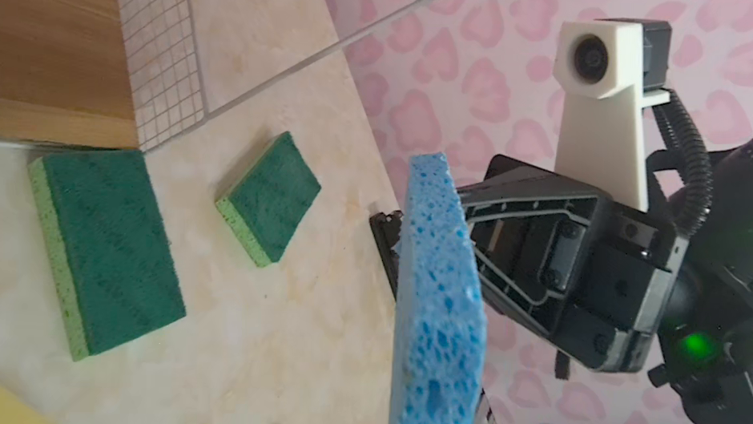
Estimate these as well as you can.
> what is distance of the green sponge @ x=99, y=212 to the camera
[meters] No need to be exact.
0.34 m
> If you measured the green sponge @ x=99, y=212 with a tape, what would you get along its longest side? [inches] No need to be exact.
4 in
